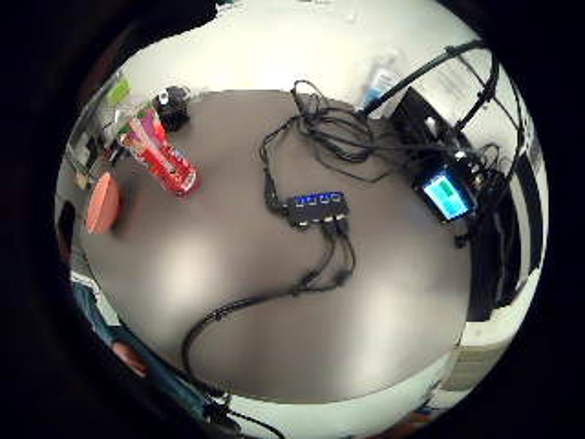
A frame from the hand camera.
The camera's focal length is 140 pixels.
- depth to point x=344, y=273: 18 cm
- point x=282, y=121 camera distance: 30 cm
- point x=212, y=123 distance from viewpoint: 29 cm
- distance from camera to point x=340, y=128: 30 cm
